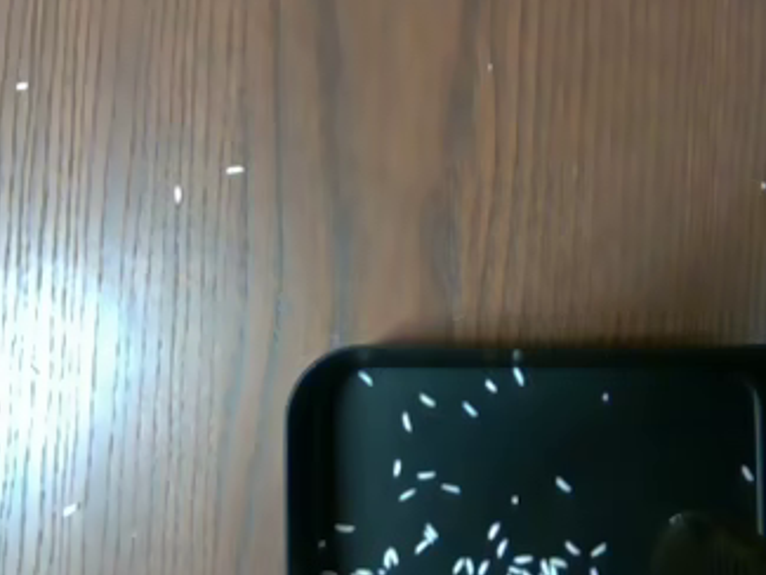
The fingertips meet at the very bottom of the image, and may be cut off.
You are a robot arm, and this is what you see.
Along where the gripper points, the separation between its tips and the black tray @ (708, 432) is 16cm.
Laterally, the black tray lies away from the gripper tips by 15cm right.
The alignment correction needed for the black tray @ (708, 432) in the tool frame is 15cm right and 10cm down.
